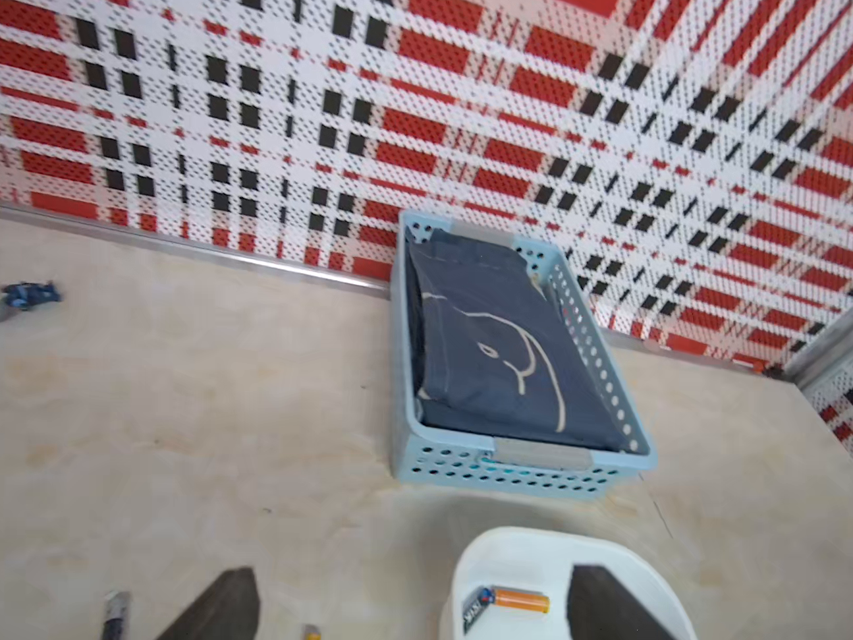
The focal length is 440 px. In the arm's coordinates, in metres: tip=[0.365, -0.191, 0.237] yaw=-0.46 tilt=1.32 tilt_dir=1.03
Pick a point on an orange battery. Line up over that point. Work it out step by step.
Orange battery: at (521, 600)
Where the gripper would land: below the image
Error right in the image ≈ 0.146 m
Error up in the image ≈ 0.084 m
Image right, in the arm's axes = (cos(yaw), sin(yaw)) = (cos(-0.46), sin(-0.46)) = (0.896, -0.444)
Image up, in the arm's axes = (-sin(yaw), cos(yaw)) = (0.444, 0.896)
Move = error right * image right + error up * image up = 0.146 * (0.896, -0.444) + 0.084 * (0.444, 0.896) = (0.168, 0.010) m
Target = tip + move = (0.365, -0.191) + (0.168, 0.010) = (0.533, -0.181) m
Distance to move = sqrt(0.168^2 + 0.010^2) = 0.168 m
Lined up to begin with (within 0.02 m)? 0.168 >= 0.02, so no
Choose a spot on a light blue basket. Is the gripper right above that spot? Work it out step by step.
Light blue basket: at (442, 457)
Where the gripper would land: below the image
Error right in the image ≈ 0.076 m
Error up in the image ≈ 0.162 m
Image right, in the arm's axes = (cos(yaw), sin(yaw)) = (cos(-0.46), sin(-0.46)) = (0.896, -0.444)
Image up, in the arm's axes = (-sin(yaw), cos(yaw)) = (0.444, 0.896)
Move = error right * image right + error up * image up = 0.076 * (0.896, -0.444) + 0.162 * (0.444, 0.896) = (0.140, 0.111) m
Target = tip + move = (0.365, -0.191) + (0.140, 0.111) = (0.505, -0.080) m
Distance to move = sqrt(0.140^2 + 0.111^2) = 0.179 m
Lined up (within 0.02 m)? 0.179 >= 0.02, so no
